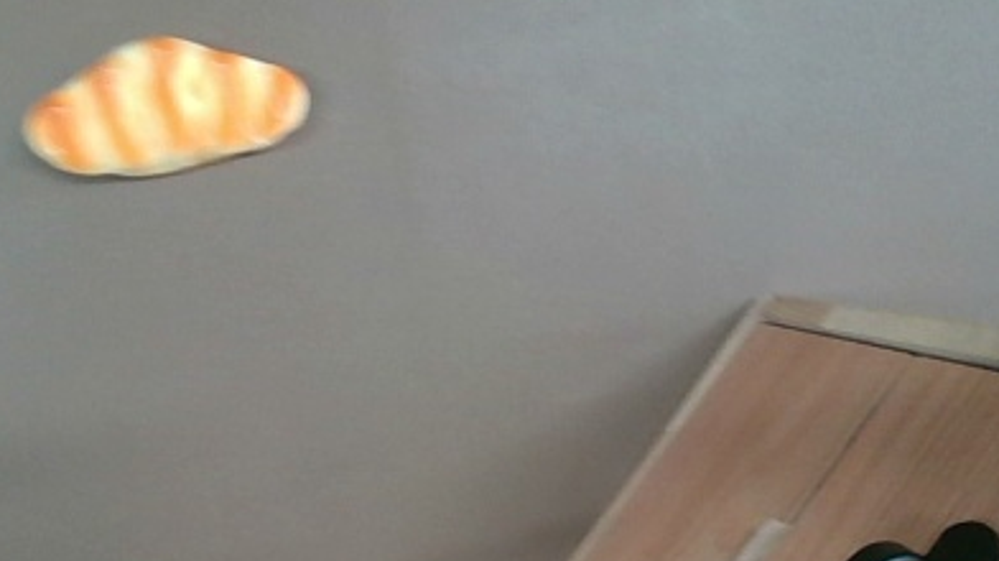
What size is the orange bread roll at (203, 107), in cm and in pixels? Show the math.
True span ≈ 13.1 cm
Opposite edges: (34, 107), (307, 107)
Span in the image = 307 − 34 = 273 px
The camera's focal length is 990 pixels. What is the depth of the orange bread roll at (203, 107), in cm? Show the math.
Distance = focal length × true span / span in the image = 990 × 13.1 / 273 = 47.5 cm
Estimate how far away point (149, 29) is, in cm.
48.6
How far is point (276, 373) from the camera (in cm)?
52.7
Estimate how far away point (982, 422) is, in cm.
35.5
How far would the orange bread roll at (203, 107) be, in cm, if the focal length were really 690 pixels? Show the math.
Distance = focal length × true span / span in the image = 690 × 13.1 / 273 = 33.1 cm
